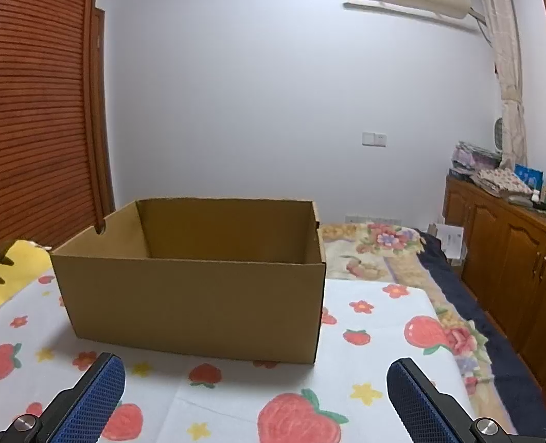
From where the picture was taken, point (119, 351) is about 321 millimeters away.
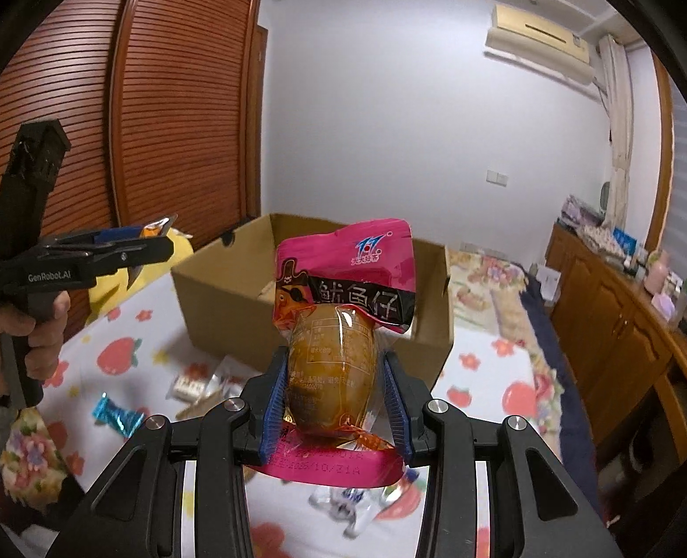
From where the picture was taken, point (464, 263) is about 1250 millimeters away.
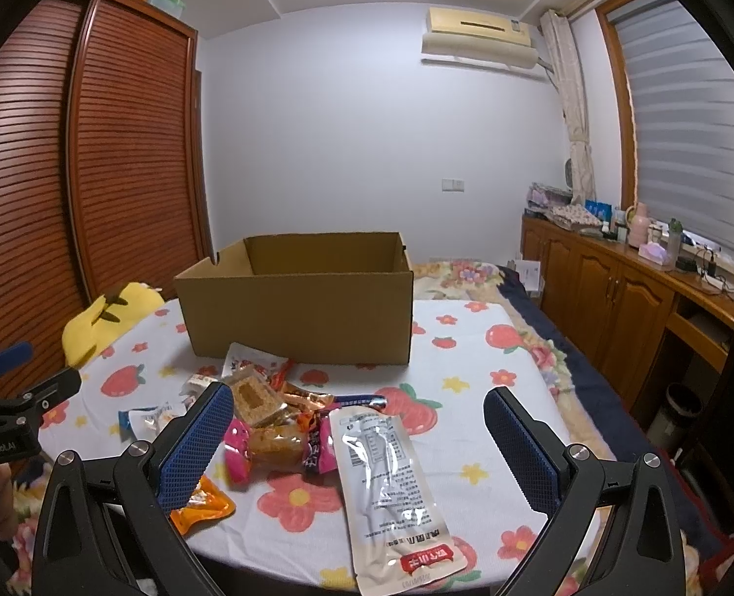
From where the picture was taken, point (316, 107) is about 1873 millimeters away.
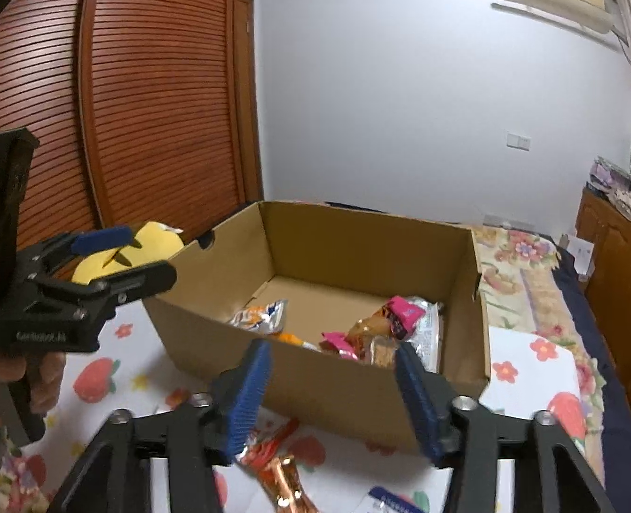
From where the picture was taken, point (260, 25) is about 1738 millimeters away.
